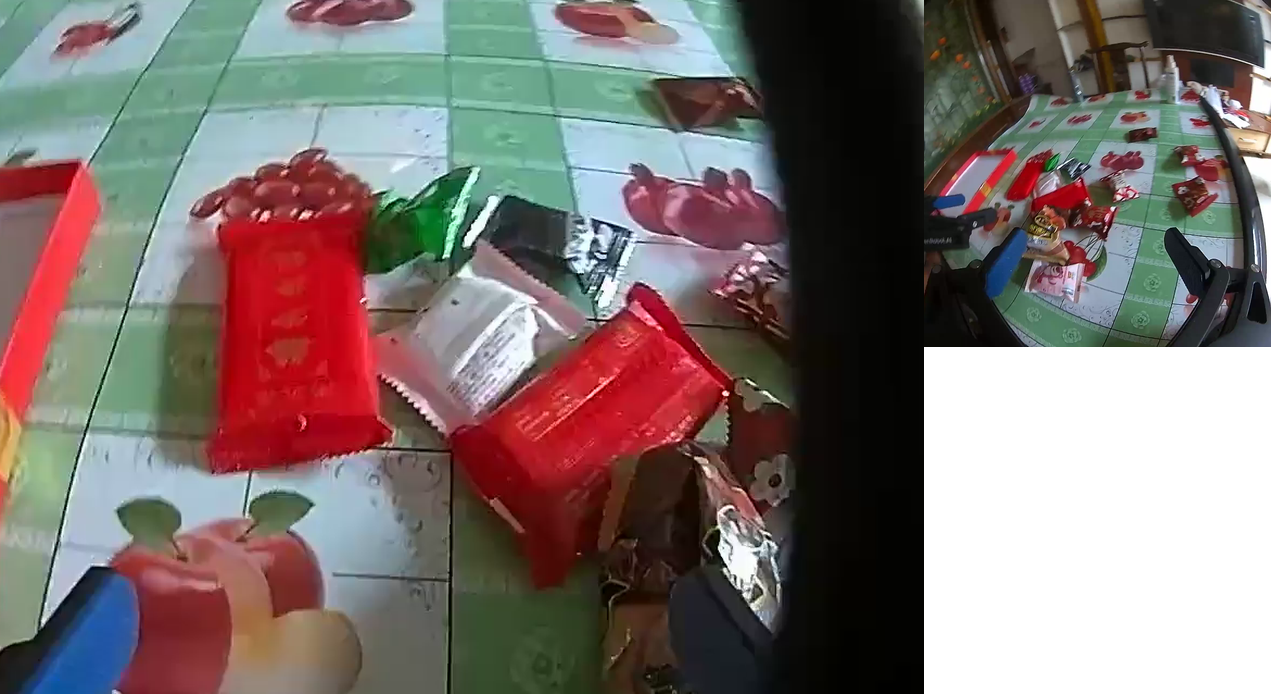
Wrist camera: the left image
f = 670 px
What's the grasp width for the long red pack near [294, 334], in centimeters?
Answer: Something like 5.5 centimeters.
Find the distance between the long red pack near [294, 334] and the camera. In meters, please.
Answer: It's roughly 0.238 meters from the lens.
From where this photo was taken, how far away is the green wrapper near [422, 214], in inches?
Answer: The camera is 9.9 inches from the green wrapper near [422, 214].
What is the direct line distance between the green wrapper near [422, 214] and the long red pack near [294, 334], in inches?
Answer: That's roughly 2.7 inches.
